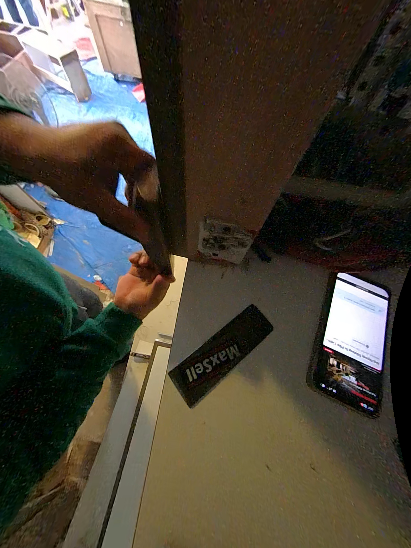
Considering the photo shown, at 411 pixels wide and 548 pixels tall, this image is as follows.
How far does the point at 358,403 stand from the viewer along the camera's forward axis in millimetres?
213

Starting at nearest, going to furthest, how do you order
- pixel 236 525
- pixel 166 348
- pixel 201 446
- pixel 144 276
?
pixel 236 525, pixel 201 446, pixel 144 276, pixel 166 348

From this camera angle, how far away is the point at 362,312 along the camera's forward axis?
0.253m

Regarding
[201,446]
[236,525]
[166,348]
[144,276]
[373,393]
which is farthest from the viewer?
[166,348]

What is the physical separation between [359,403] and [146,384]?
2.041 feet

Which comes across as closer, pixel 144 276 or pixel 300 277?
pixel 300 277

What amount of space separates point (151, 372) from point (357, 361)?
0.633 metres

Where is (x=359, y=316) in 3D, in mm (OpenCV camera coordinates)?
(199, 55, 251)

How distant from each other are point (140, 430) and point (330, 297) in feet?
1.967

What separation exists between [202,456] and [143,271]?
0.290 metres

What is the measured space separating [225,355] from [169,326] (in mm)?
638

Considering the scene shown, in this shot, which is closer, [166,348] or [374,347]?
[374,347]

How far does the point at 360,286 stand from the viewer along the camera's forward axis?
0.876ft

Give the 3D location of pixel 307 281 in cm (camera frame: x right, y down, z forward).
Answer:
(14.5, 1.0, 27.6)

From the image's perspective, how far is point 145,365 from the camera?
2.447 ft

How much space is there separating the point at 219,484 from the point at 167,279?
257mm

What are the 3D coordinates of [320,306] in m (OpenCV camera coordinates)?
(0.153, 0.044, 0.259)

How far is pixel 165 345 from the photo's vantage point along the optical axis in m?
0.744

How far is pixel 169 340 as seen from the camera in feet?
2.538

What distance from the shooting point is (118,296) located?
345 mm

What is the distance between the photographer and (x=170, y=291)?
868 millimetres

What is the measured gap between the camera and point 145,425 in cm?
55.0
